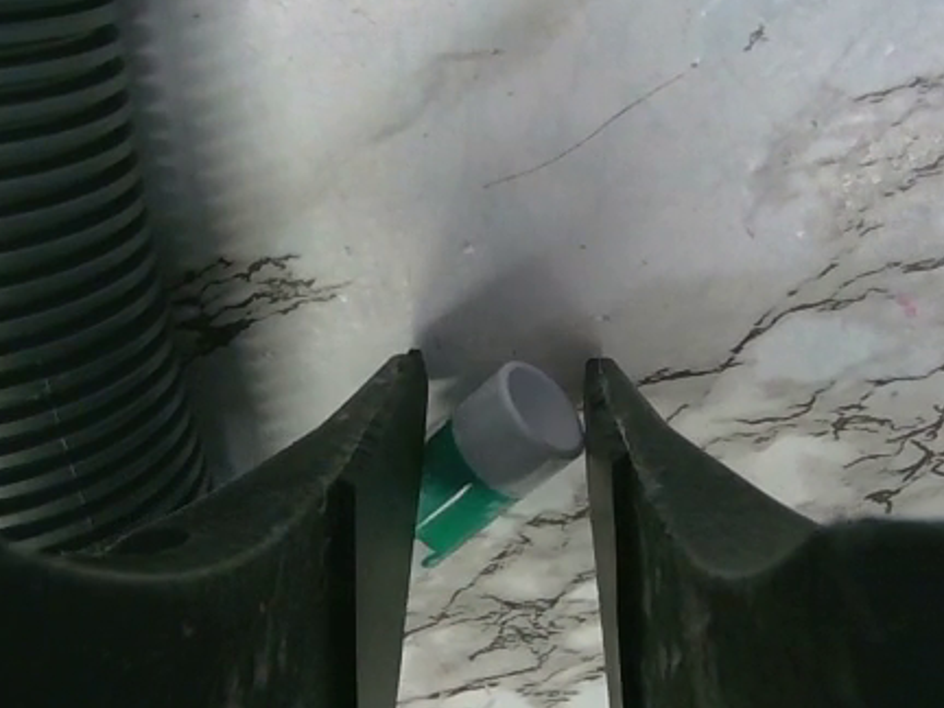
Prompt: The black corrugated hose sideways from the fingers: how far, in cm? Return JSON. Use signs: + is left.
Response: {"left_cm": 6.6}

